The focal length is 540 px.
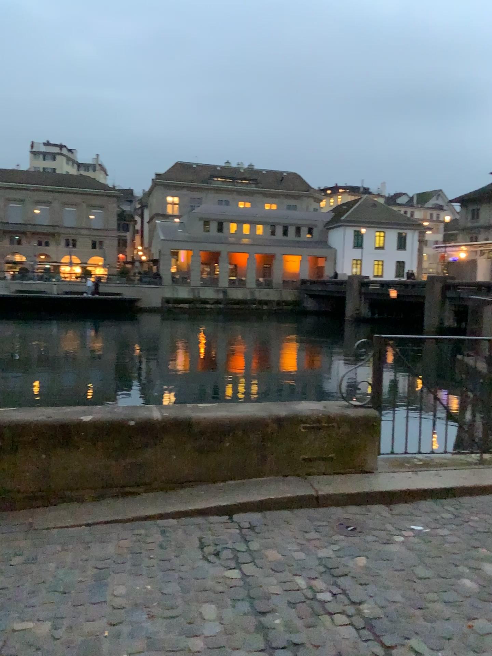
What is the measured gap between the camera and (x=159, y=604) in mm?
2430

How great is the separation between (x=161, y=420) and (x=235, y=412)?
553 millimetres

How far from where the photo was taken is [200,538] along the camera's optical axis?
3141 millimetres

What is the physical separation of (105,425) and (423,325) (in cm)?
255

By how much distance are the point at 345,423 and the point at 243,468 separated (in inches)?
34.1

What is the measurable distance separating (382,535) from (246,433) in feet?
3.89

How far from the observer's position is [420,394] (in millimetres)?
4336

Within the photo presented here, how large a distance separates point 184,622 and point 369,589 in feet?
2.94

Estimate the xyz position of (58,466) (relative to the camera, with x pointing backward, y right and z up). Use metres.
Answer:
(-3.65, -1.25, -0.98)

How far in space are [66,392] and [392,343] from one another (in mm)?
2517

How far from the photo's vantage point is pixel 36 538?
3.12m

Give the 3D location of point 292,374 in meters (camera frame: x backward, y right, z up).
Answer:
(-4.23, 0.37, -0.42)

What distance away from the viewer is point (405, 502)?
373 centimetres

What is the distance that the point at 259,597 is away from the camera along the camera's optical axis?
2510mm

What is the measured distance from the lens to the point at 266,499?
369cm

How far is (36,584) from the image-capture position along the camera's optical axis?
2594 millimetres

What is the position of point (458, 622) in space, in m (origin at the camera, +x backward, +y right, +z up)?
(-2.33, 0.92, -1.30)

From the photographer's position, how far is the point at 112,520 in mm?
3375
